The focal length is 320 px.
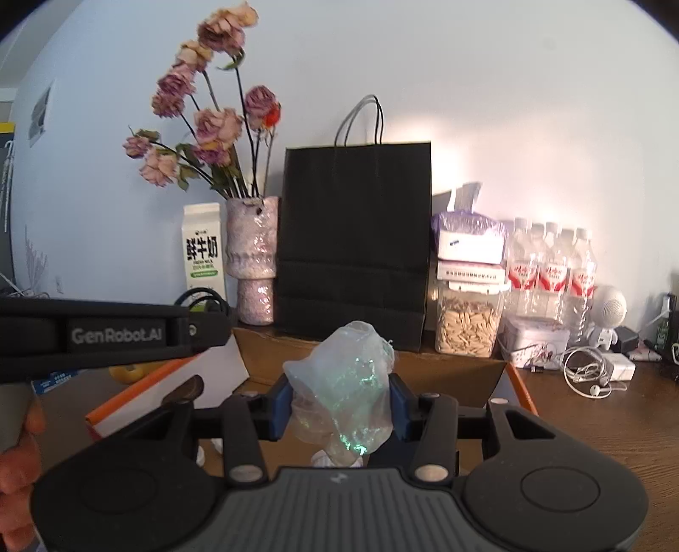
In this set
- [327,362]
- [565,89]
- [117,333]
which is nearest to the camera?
[117,333]

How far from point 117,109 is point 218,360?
1.029 metres

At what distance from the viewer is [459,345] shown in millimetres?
469

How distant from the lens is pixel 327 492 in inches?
2.01

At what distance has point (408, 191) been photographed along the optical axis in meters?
0.439

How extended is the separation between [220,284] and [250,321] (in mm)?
94

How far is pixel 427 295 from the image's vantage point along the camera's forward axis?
497mm

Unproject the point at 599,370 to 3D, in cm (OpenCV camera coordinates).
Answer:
(40.4, 10.0, 36.1)

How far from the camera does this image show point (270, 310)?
1.943 ft

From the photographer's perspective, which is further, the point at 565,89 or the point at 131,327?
the point at 565,89

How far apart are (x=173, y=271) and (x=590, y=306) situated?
983 mm

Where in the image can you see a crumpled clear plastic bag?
(343, 396)

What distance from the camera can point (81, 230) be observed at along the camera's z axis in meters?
0.911

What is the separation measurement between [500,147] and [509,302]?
0.282 meters

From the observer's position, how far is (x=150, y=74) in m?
0.643

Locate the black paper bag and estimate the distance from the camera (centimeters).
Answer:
(355,241), 49.0 centimeters

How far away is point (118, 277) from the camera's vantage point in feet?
2.881

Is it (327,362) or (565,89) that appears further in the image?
(565,89)

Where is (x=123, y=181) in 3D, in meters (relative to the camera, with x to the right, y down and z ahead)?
(-0.688, -0.397, 0.770)
